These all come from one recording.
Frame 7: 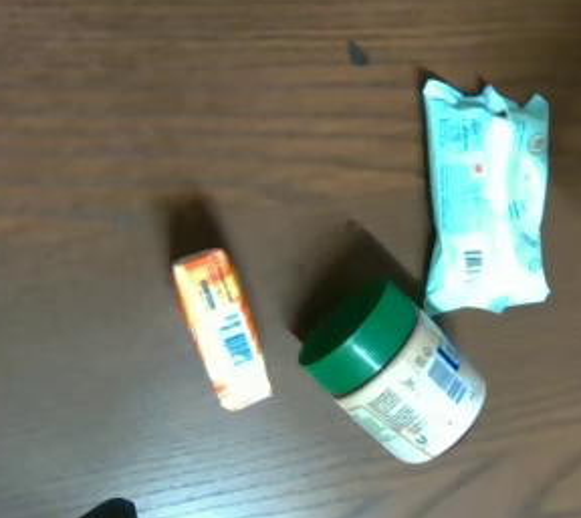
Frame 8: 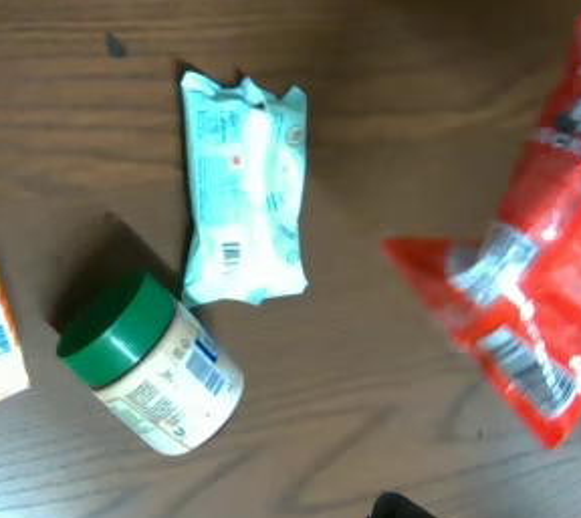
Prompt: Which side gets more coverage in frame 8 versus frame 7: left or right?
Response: Right.

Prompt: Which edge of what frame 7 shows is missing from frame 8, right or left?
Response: Left.

